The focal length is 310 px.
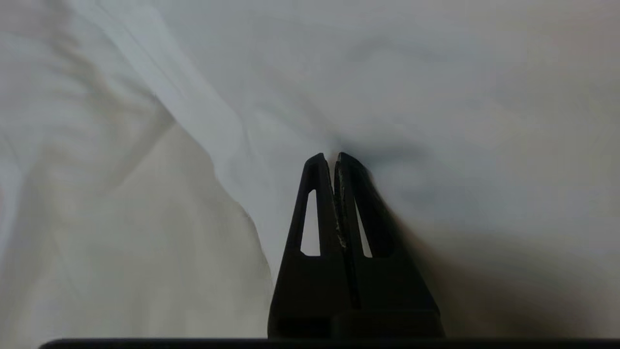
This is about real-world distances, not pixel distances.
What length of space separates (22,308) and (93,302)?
0.101ft

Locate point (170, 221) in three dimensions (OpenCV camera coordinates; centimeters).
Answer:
(-8.7, 2.8, 19.4)

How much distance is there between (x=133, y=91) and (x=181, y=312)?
148 mm

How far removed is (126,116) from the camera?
0.204 meters

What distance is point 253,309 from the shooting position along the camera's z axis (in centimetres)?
19.4

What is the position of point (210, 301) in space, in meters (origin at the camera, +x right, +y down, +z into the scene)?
(-0.060, 0.076, 0.188)

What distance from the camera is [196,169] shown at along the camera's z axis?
209 millimetres

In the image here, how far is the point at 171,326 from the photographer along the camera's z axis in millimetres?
177

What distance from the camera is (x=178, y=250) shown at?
0.190 meters

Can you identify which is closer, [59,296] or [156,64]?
[59,296]

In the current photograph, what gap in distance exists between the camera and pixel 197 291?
7.36 inches

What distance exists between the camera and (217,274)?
19.4 cm

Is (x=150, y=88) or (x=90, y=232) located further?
(x=150, y=88)

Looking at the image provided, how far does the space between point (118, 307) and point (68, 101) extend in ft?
0.431

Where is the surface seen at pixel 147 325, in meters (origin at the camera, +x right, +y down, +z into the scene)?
(-0.091, 0.084, 0.173)

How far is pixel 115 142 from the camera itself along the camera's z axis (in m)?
0.197

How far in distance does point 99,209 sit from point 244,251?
89 millimetres

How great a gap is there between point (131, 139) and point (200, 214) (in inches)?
2.61

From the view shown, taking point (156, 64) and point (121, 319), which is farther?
point (156, 64)

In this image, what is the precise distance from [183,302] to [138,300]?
2.5 cm

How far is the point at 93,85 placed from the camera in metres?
0.203
